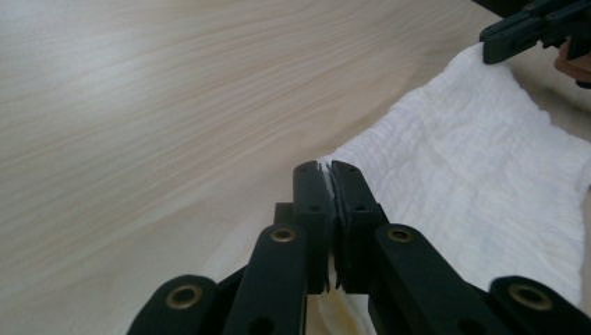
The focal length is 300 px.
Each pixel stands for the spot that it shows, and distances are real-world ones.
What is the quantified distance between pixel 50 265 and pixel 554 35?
349mm

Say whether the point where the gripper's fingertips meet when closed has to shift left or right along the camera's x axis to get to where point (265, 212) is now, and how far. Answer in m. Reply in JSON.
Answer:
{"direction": "left", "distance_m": 0.025}

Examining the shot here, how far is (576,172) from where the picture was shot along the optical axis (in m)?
0.225

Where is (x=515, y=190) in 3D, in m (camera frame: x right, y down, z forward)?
(0.144, 0.015, 0.197)

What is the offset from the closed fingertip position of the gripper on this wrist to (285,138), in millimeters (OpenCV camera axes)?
(-16, -25, 74)

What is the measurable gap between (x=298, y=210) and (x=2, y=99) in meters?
0.174

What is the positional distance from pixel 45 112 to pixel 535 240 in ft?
0.914

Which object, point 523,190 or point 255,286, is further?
point 523,190

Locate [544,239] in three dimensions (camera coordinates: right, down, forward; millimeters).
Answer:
(146, 42, 176)

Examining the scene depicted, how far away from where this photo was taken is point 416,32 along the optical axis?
33.4cm

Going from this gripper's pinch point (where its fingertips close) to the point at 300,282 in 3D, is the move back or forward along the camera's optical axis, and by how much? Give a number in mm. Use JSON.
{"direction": "back", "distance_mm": 56}

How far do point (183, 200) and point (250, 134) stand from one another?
0.189 ft

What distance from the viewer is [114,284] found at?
11.8 cm

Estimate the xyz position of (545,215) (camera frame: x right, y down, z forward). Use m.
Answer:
(0.157, 0.030, 0.189)

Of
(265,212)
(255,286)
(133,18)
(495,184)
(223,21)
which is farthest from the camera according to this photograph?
(223,21)

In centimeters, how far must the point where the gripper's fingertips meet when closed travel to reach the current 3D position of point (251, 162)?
6.7

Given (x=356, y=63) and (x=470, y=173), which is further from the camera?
(x=356, y=63)

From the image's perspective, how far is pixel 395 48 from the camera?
29.9 cm

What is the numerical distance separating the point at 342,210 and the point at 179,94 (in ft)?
0.477

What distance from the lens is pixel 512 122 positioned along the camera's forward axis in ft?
0.788

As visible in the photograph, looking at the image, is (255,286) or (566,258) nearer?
(255,286)

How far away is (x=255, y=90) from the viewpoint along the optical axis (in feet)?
0.682

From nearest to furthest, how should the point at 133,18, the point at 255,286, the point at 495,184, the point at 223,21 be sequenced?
1. the point at 255,286
2. the point at 495,184
3. the point at 133,18
4. the point at 223,21

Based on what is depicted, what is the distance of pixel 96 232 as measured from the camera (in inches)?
5.02

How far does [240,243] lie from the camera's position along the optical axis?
0.140m

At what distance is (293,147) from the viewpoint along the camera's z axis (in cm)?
18.5

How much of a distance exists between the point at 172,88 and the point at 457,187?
188 millimetres
